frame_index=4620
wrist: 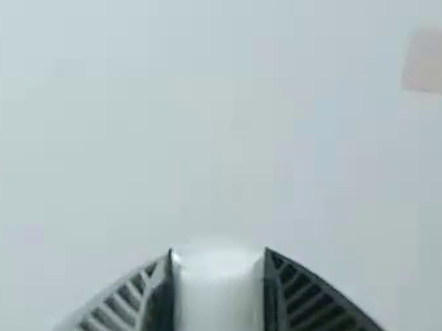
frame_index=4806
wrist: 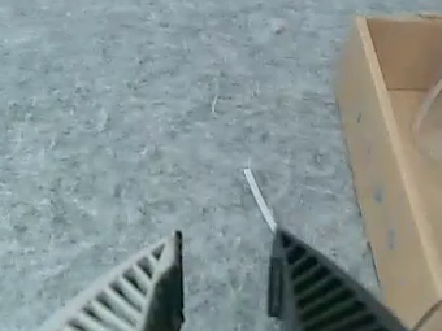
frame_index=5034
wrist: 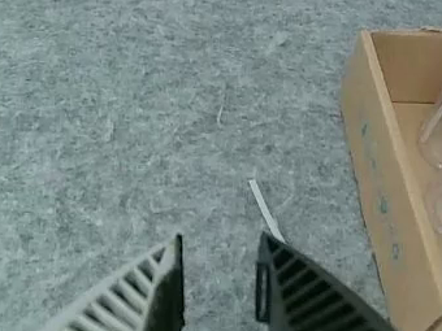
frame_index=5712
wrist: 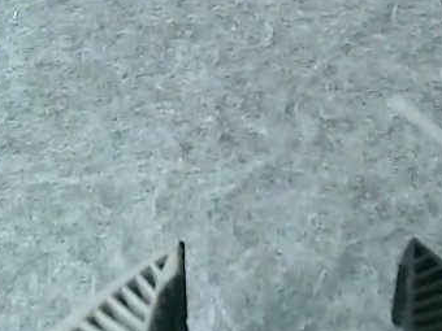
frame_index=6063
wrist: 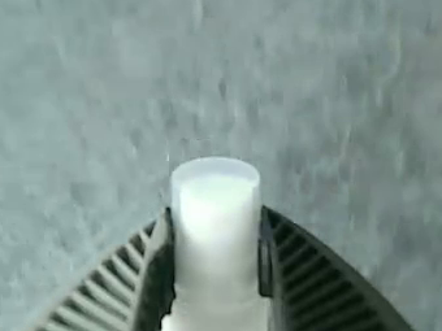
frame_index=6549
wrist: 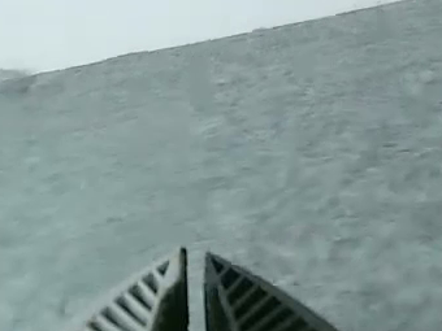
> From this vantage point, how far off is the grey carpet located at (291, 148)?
37 cm.
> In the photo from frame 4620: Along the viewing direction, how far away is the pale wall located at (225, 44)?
56 cm.
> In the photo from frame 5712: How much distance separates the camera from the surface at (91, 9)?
30 cm.
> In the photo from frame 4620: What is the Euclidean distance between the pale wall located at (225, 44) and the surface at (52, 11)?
16 cm.
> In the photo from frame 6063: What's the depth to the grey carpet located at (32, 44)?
30 cm.
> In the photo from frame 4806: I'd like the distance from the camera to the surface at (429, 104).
33 cm.
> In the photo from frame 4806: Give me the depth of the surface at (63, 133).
31 cm.
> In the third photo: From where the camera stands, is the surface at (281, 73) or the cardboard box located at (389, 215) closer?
The cardboard box located at (389, 215).
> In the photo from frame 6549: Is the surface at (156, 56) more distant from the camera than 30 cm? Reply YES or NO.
YES.
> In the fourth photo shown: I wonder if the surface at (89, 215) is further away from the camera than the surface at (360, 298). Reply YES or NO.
YES.
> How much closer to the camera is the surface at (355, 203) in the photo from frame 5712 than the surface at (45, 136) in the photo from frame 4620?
36 cm.
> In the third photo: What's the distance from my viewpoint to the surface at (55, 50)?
35 cm.
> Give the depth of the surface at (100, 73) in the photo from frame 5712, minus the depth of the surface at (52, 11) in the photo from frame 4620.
-28 cm.
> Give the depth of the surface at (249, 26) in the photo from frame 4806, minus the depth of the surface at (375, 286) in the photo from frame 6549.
9 cm.
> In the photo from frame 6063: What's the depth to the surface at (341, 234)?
25 cm.
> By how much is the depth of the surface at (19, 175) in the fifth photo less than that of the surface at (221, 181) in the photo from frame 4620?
32 cm.
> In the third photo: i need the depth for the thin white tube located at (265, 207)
29 cm.
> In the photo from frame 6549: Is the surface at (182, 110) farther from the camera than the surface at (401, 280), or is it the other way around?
The surface at (182, 110).
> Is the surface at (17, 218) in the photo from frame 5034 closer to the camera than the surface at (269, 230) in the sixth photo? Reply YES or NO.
YES.
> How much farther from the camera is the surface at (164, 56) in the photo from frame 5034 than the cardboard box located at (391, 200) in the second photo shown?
11 cm.
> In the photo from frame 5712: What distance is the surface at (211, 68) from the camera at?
27 cm.
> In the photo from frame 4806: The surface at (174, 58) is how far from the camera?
35 cm.
